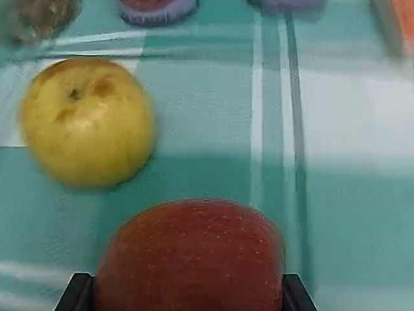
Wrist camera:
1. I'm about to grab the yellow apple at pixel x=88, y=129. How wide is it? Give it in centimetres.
6.1 centimetres
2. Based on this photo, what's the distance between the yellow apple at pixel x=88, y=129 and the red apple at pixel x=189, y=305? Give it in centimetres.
Straight line: 9.7 centimetres.
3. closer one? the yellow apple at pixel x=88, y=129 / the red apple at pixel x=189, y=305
It's the red apple.
